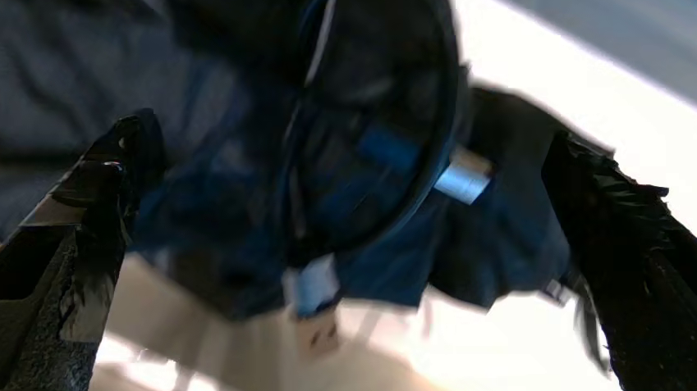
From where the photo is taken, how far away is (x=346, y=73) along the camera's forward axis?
126 millimetres

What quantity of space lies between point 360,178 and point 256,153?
0.027 metres

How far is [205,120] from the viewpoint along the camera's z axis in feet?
0.431

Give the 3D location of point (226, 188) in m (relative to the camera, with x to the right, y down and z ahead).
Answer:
(-0.032, -0.002, 0.135)

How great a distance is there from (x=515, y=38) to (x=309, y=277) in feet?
0.426

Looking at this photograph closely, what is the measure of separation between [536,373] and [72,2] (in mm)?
257

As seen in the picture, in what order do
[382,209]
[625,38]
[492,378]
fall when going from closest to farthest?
[382,209] < [625,38] < [492,378]

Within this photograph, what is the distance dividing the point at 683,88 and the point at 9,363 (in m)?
0.235

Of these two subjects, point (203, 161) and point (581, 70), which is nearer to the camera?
point (203, 161)

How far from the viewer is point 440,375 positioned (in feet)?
0.878

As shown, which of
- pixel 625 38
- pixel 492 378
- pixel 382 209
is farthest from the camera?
pixel 492 378

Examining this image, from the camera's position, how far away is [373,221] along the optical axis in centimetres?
13.1

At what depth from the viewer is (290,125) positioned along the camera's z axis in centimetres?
12.8

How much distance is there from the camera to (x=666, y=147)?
0.223m

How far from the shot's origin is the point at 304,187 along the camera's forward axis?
130 millimetres

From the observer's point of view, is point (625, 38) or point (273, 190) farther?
point (625, 38)

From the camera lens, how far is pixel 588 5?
0.650ft

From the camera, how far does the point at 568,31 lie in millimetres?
203

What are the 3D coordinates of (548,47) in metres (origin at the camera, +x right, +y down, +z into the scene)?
(0.075, -0.057, 0.206)

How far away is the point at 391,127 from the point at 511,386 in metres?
0.200

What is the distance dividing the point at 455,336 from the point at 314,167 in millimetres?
167

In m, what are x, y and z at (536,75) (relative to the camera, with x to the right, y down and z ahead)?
(0.072, -0.047, 0.210)

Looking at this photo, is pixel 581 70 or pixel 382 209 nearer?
pixel 382 209
